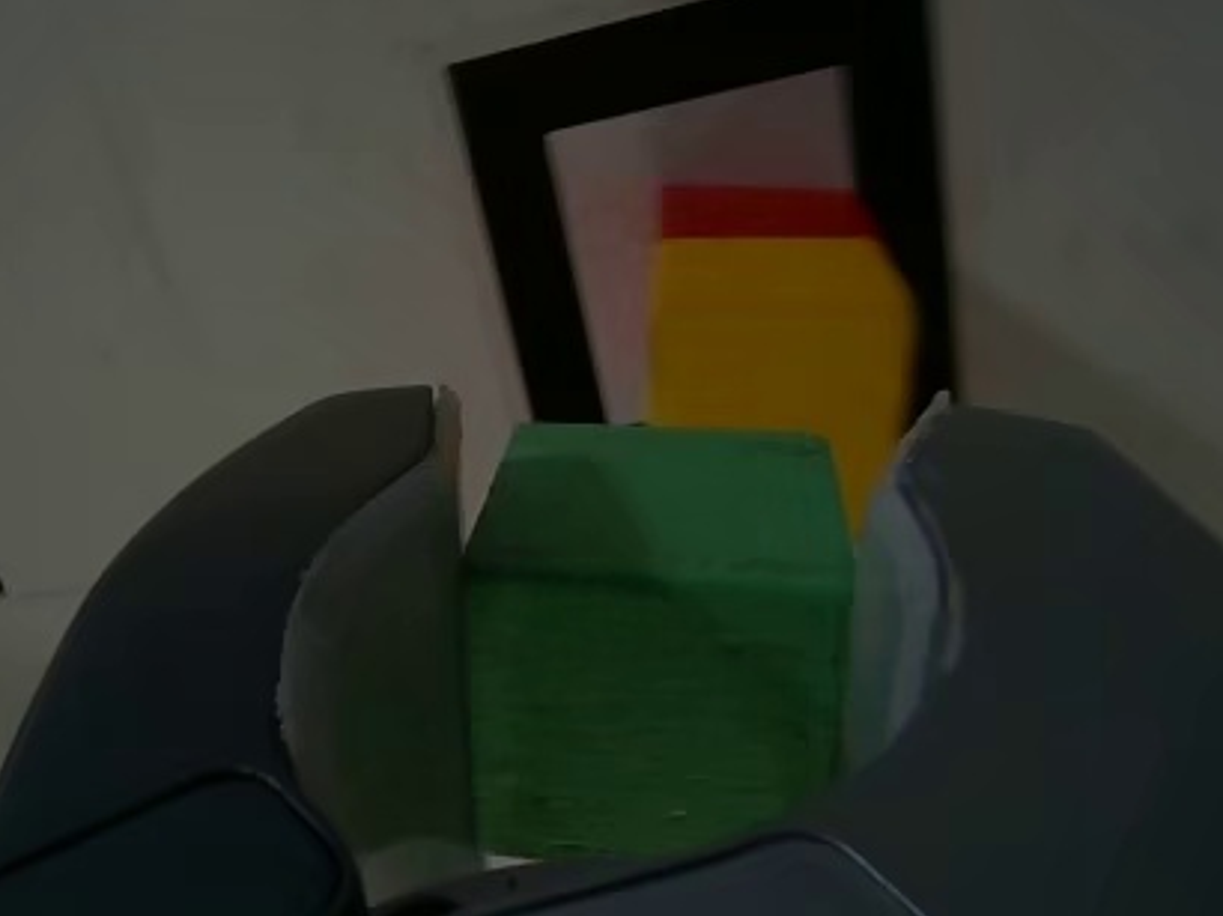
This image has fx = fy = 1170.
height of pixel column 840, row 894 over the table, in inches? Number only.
8.4
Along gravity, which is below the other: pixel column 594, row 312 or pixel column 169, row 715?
pixel column 594, row 312
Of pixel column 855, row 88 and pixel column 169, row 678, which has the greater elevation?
pixel column 169, row 678
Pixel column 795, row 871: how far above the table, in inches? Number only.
8.3
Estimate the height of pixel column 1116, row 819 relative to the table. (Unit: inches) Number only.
8.2
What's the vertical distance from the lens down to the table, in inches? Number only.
10.1
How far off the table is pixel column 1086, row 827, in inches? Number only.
8.2
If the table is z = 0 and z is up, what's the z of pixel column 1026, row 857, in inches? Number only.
8.3
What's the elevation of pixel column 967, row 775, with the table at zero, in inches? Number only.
8.1
